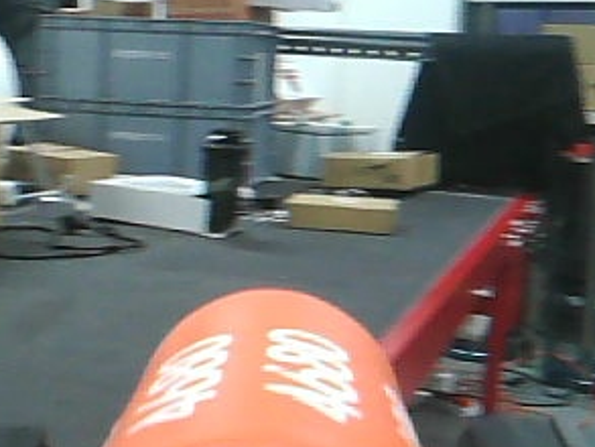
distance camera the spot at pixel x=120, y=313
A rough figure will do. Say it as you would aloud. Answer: four feet
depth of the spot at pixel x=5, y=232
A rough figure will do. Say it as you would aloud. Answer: six feet
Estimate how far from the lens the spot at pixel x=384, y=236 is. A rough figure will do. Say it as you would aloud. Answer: seven feet
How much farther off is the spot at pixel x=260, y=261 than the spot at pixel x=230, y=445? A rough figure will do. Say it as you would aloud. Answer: five feet
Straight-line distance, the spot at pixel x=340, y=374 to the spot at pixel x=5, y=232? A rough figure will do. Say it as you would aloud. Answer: six feet
